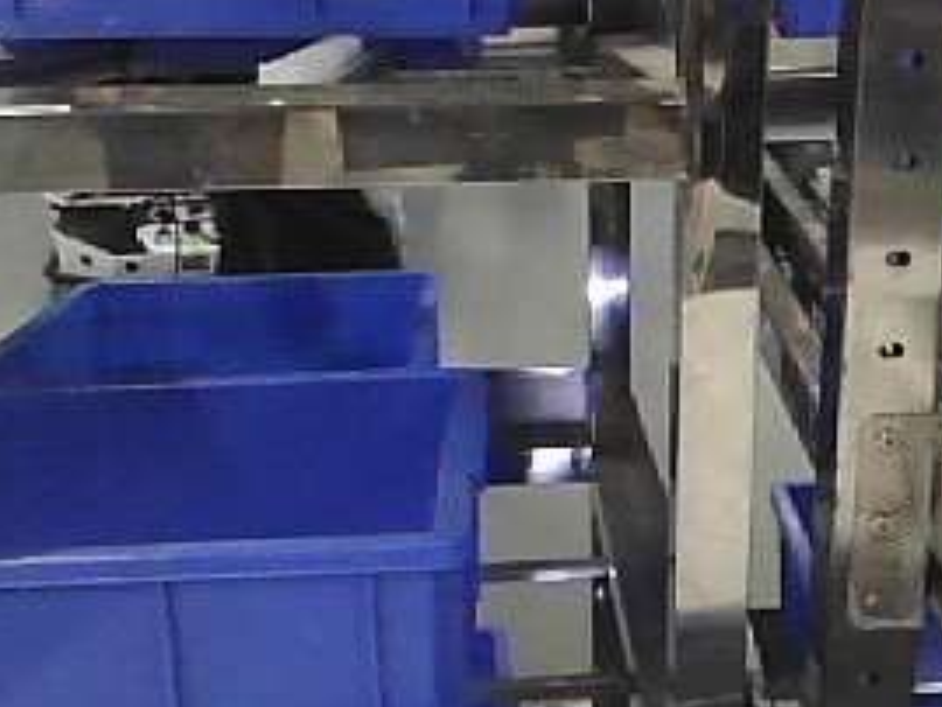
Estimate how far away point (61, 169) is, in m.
0.756
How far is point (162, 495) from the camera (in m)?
1.161
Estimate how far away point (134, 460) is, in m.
1.161
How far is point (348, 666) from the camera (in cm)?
87.0
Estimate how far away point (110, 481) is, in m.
1.165
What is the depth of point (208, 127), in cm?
74.5
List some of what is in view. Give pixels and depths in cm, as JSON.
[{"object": "large blue plastic bin", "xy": [43, 621], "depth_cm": 85.1}]
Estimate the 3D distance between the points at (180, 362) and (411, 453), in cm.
49.7
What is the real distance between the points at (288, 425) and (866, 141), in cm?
52.0
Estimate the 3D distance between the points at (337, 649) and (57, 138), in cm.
28.4
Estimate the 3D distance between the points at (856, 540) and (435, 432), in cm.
37.9
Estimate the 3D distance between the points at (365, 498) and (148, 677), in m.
0.323
